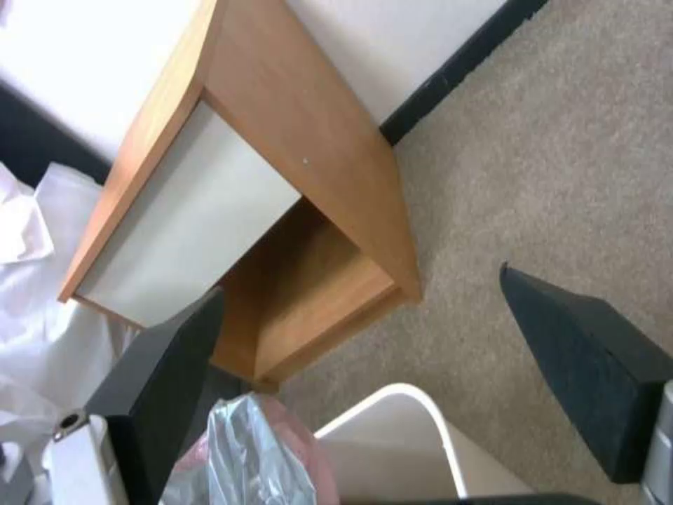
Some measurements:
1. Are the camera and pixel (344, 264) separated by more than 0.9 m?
No
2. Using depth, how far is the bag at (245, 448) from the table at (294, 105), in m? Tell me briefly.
A string stretched from the bag at (245, 448) to the table at (294, 105) would measure 0.36 m.
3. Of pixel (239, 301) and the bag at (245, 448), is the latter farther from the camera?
No
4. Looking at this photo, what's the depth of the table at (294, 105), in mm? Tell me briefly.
Relative to the camera, the table at (294, 105) sits at a depth of 508 mm.
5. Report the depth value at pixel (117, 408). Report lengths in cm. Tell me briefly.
The range from the camera to pixel (117, 408) is 8 cm.
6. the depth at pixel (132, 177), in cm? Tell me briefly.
The camera is separated from pixel (132, 177) by 39 cm.
